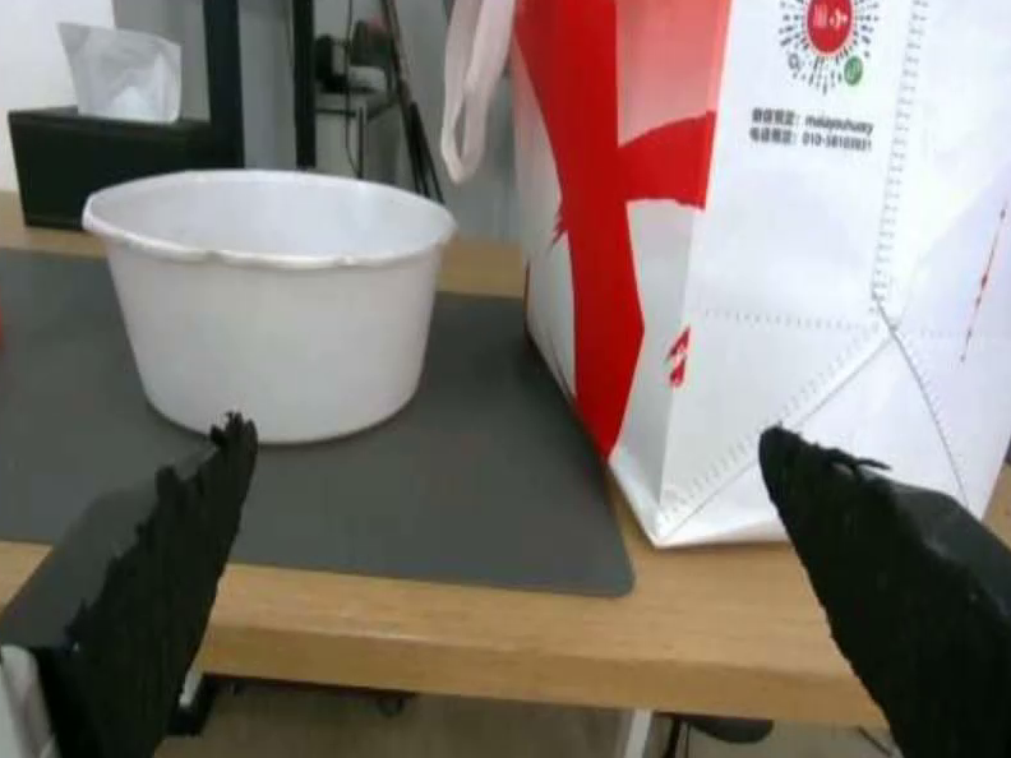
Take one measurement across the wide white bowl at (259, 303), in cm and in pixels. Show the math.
Real size ≈ 18.3 cm
Edges: (115, 285), (428, 325)
Apparent size = sqrt((428 - 115)^2 + (325 - 285)^2) = 316 px
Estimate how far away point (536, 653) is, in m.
0.27
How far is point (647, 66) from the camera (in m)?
0.28
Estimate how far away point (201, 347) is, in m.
0.34
